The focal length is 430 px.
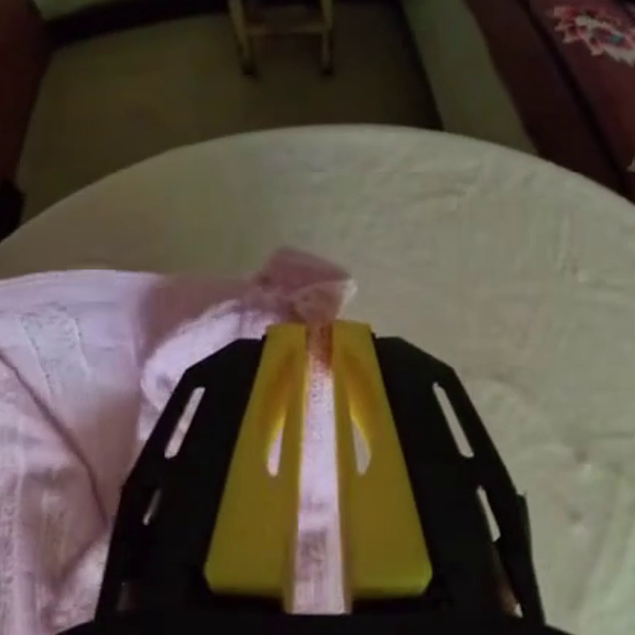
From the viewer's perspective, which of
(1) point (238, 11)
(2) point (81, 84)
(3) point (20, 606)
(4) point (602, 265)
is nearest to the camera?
(3) point (20, 606)

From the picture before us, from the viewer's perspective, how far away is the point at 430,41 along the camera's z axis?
983 mm

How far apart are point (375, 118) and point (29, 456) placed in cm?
128.7

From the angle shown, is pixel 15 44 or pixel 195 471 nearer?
pixel 195 471

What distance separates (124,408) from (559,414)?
278mm

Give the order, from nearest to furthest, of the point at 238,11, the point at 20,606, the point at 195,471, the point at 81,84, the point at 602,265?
the point at 195,471, the point at 20,606, the point at 602,265, the point at 238,11, the point at 81,84

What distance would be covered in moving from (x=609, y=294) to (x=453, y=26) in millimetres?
788

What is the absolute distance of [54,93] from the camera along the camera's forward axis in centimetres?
136.5

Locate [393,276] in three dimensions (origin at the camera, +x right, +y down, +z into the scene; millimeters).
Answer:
(51, -27, 280)

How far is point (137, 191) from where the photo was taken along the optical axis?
30.7 cm

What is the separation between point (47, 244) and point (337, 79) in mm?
1271

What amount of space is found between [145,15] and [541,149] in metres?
1.686

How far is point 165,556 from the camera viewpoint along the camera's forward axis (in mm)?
60

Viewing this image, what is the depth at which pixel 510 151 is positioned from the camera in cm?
31.5

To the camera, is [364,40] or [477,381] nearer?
[477,381]

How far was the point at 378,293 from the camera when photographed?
277 mm

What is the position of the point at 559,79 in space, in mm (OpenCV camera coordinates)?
(322, -317, 467)

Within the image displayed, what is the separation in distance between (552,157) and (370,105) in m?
0.892

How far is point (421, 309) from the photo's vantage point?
273 mm

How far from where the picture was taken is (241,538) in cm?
6.3

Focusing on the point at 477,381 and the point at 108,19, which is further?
the point at 108,19

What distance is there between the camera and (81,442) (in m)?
0.237

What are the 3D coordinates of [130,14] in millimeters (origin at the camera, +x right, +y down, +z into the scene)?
(-764, -1249, 1405)
